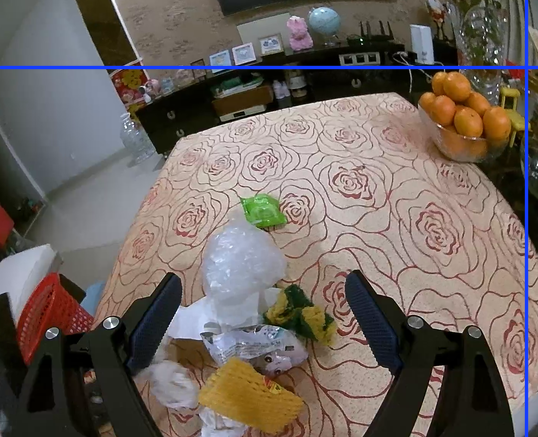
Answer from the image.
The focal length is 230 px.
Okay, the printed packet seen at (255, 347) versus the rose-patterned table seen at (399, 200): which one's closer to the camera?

The printed packet is nearer the lens.

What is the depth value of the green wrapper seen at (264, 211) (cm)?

It's 30.9 cm away.

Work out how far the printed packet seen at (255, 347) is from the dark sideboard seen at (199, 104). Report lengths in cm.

I'd say 140.6 cm.

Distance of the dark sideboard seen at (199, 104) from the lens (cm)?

Around 125.4 cm.

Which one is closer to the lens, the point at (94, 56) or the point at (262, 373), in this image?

Pretty sure it's the point at (262, 373).

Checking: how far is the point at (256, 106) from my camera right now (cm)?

It's 130.6 cm away.

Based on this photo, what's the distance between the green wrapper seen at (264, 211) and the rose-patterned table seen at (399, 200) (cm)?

I'd say 18.4 cm.

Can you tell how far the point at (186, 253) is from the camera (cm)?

Somewhere near 31.7 cm.

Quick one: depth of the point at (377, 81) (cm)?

It's 102.8 cm away.

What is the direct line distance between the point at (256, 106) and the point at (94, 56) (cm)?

They're about 155.5 cm apart.

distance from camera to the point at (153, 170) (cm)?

I'd say 150.1 cm.

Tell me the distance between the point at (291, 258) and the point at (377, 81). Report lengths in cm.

approx 124.2 cm

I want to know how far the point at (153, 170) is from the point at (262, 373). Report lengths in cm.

Estimated: 162.6 cm.

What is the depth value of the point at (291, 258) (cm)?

That's 26.9 cm.

